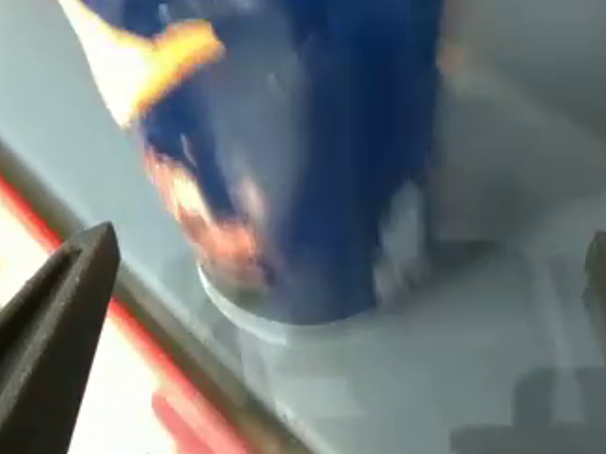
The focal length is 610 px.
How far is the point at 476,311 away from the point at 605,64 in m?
0.108

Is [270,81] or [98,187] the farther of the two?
[98,187]

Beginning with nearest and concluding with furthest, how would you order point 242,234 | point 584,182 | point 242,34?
point 242,34 < point 242,234 < point 584,182

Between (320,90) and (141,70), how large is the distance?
27mm

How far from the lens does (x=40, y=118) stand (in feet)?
0.760

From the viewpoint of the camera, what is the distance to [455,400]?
0.502 ft

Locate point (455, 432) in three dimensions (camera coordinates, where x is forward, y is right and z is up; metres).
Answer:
(0.148, 0.038, -0.051)

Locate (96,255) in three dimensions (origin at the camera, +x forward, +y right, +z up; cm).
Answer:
(11.0, -3.7, -0.5)

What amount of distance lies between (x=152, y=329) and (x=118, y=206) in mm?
47

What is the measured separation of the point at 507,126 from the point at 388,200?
9.8cm

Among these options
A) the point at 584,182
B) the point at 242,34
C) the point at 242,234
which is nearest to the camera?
the point at 242,34

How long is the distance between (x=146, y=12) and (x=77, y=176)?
0.457ft

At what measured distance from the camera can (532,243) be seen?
17.6cm

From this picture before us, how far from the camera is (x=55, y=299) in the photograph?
3.79 inches

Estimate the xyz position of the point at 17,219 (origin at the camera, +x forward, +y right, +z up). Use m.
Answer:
(0.202, -0.092, 0.002)

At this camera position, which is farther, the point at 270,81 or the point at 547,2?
the point at 547,2

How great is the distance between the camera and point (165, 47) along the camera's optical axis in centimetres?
8.9

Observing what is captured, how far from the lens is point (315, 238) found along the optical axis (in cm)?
12.5

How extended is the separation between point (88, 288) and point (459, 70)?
160 millimetres

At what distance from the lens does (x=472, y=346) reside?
0.527ft

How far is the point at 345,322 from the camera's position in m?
0.168

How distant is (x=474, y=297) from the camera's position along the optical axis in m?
0.168

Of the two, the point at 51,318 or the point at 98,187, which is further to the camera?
the point at 98,187
